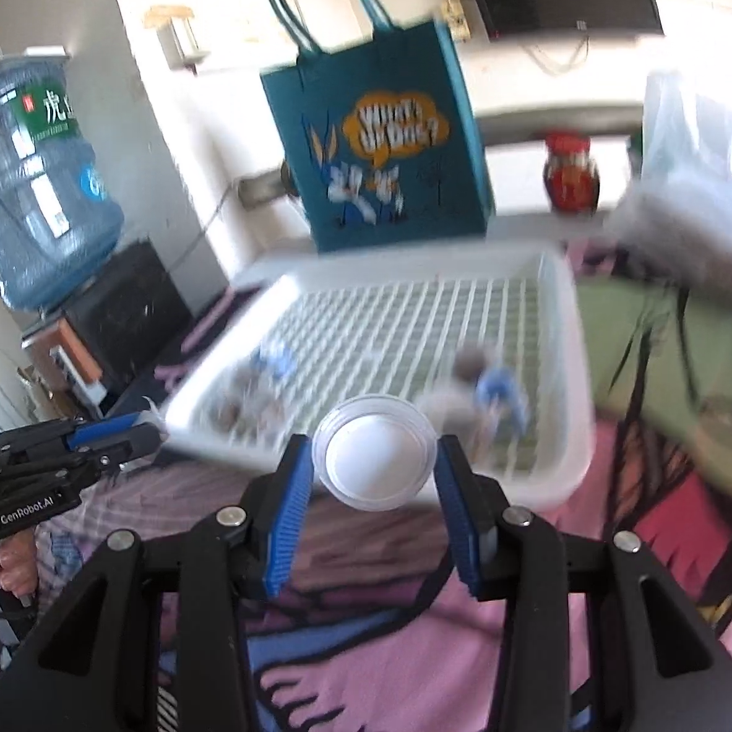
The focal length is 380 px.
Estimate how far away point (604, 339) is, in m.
0.25
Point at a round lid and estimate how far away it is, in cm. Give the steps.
Pixel: (373, 445)
Endpoints: (332, 493), (417, 409)
Size in pixels = √((417 - 332)² + (493 - 409)²) = 120 px
Actual size ≈ 4.2 cm
Distance from the camera = focal length × actual size / size in pixels = 380 × 4.2 / 120 = 13.3 cm
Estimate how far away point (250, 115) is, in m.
0.64
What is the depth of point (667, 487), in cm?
15.0
